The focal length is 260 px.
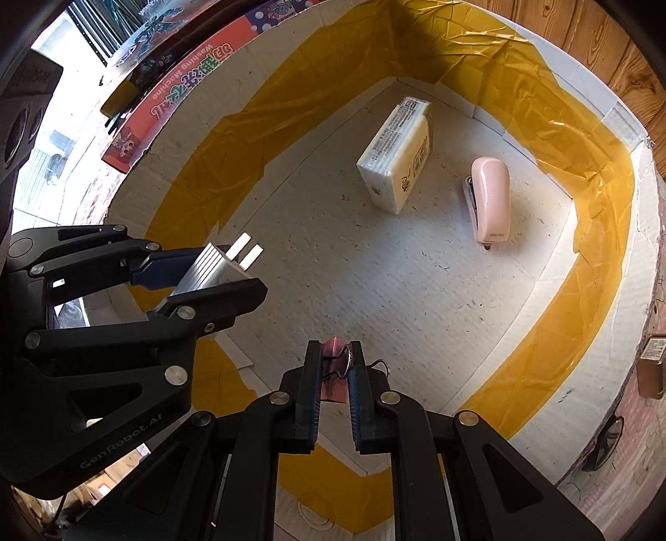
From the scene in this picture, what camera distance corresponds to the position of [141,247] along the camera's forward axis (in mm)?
95

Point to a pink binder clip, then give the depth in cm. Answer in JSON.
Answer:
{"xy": [333, 366], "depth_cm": 11.4}

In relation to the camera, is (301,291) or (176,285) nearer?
(176,285)

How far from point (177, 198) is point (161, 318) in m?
0.10

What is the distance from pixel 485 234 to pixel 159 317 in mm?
184

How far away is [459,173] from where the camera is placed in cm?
17.7

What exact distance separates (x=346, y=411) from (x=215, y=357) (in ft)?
0.33

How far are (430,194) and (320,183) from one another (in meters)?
0.09

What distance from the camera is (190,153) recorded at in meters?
0.12

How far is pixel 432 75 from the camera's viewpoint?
0.16 m

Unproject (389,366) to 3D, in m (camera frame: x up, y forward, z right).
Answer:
(-0.059, 0.170, 0.040)

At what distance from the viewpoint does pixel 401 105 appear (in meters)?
0.14

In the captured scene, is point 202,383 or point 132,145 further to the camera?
point 132,145

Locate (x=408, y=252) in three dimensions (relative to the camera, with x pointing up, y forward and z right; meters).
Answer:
(0.021, 0.178, 0.055)

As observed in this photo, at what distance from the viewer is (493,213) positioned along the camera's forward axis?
0.452 feet

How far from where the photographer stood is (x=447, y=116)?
18.4cm

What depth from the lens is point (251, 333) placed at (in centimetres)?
19.6

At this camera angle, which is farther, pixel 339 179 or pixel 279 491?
pixel 339 179
